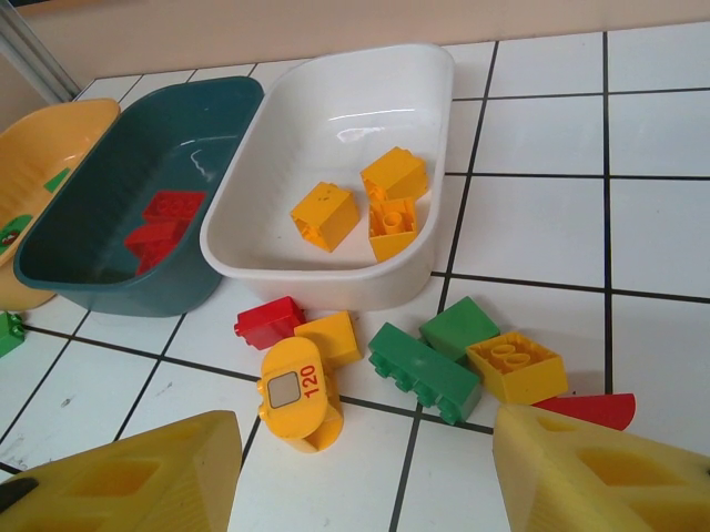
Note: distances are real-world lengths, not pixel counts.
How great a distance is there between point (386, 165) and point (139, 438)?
0.951 feet

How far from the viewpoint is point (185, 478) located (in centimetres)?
6.7

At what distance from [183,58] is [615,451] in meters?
0.68

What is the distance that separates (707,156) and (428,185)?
197mm

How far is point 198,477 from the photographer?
0.07 meters

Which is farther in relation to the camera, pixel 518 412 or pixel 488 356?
pixel 488 356

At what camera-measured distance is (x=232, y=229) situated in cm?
32.7

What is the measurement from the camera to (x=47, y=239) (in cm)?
36.2

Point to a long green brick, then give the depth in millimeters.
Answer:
[424, 371], 239 millimeters

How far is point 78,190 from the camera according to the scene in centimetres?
39.0

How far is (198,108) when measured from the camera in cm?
45.0

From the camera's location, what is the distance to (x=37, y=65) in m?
0.65

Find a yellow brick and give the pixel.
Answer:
(516, 366)

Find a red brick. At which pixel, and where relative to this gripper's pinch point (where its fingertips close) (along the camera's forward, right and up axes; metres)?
(270, 321), offset (0.192, -0.057, 0.001)

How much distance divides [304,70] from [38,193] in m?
0.35

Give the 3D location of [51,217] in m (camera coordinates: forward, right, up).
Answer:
(0.368, -0.257, 0.045)

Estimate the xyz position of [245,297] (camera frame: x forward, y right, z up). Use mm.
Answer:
(343, -85, -21)

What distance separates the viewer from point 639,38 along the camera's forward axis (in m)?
0.40

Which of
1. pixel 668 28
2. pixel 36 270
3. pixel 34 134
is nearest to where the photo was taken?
pixel 36 270
